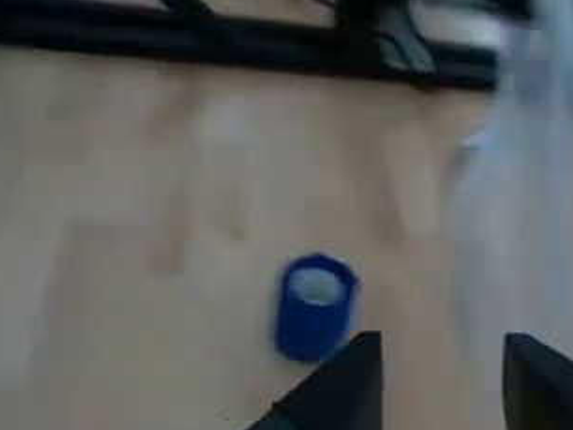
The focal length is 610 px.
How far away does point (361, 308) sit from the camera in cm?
44.0

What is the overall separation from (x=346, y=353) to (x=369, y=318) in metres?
0.350

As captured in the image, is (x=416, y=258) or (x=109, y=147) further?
(x=109, y=147)

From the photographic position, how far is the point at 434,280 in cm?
46.6

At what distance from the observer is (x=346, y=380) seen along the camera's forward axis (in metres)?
0.081

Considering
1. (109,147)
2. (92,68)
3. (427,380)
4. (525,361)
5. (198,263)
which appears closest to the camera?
(525,361)

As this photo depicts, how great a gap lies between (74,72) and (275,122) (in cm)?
19.2

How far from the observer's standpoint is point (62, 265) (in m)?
0.447

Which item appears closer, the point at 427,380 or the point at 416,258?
the point at 427,380

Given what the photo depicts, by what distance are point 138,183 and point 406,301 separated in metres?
0.234

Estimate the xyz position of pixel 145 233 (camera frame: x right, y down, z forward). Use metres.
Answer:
(-0.101, 0.015, 0.474)

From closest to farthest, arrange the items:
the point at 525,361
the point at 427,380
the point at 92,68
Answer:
1. the point at 525,361
2. the point at 427,380
3. the point at 92,68

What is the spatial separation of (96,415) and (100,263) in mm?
118

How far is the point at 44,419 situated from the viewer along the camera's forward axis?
0.364 m

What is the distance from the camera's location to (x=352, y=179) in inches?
21.37

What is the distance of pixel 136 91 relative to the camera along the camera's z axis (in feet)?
1.980

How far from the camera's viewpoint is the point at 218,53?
64.5 cm

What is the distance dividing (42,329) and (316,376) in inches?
14.25

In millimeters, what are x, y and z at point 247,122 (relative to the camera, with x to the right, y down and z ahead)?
(-34, -85, 585)

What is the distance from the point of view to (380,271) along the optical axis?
18.41 inches

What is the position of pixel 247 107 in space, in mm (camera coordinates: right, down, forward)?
(-34, -101, 602)

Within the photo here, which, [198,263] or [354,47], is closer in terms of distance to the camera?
[198,263]

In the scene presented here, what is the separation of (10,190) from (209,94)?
0.202 m
